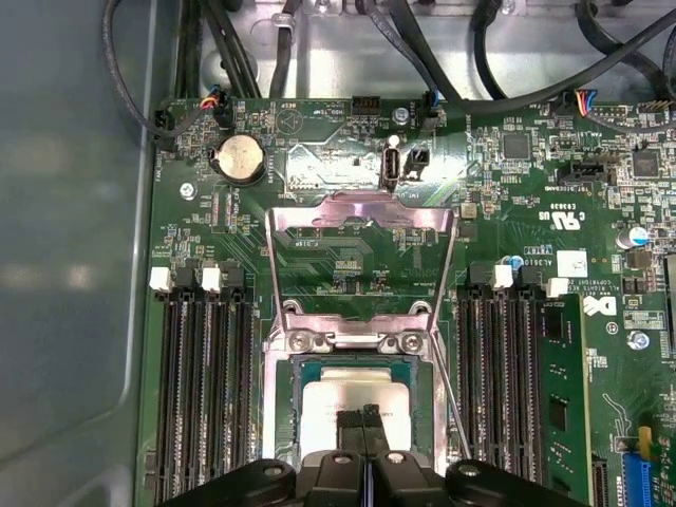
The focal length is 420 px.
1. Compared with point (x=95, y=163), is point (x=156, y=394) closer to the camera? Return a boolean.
False
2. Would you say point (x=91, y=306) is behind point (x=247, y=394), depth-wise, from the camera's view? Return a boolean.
False
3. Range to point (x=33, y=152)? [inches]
4.6
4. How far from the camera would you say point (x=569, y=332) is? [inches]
6.0
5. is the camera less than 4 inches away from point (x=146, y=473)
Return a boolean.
False
